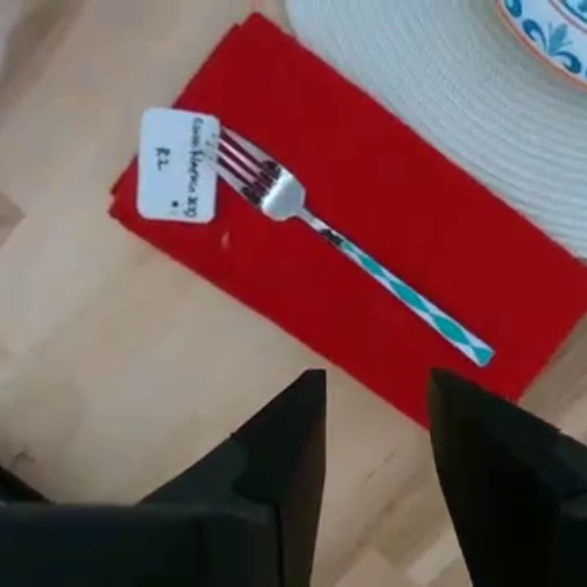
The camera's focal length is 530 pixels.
remaining stroke from the fingertips to the white paper tag seen at [178, 160] (centimeters): 15.4
the fork seen at [343, 245] forward separation from the fingertips along the gripper's pointing direction (centimeters): 16.0
vertical error from the gripper axis to the white paper tag seen at [178, 160], wrist view (centimeters; count up as positive): 3.2
gap fingertips the red napkin seen at [459, 245] (centimeters): 17.4
the fork seen at [343, 245] lateral displacement from the fingertips (centimeters; use signs: + is right): -0.4
L/R offset from the jaws to the white paper tag seen at [178, 160] (centimeters; count right as positive): -8.1
